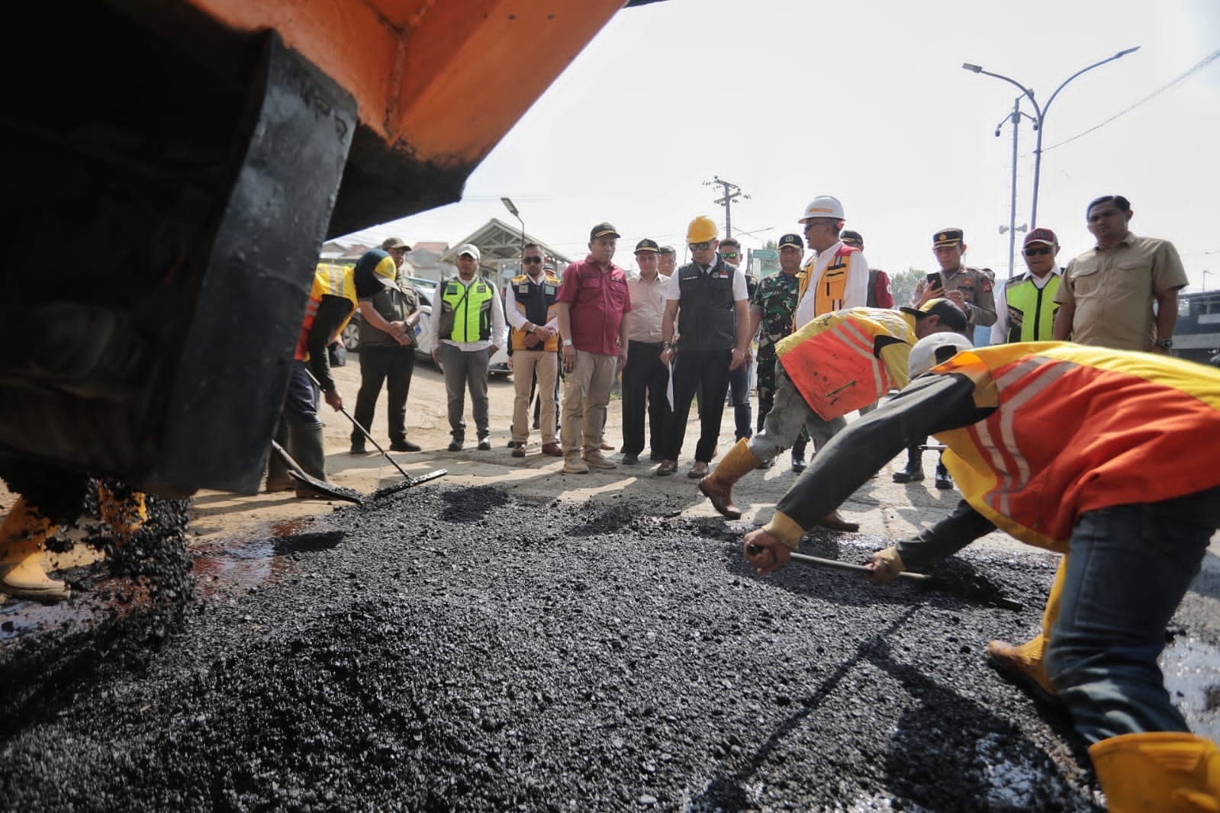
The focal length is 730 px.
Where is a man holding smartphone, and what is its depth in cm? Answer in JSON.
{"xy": [963, 297], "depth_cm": 469.8}
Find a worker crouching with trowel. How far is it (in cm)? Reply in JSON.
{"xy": [831, 384], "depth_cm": 377.5}
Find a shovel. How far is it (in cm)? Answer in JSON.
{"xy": [386, 454], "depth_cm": 453.3}
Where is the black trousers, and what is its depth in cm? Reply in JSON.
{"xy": [710, 399], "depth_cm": 483.9}
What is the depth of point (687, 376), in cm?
493.6
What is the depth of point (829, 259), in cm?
462.3
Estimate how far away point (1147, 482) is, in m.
1.948
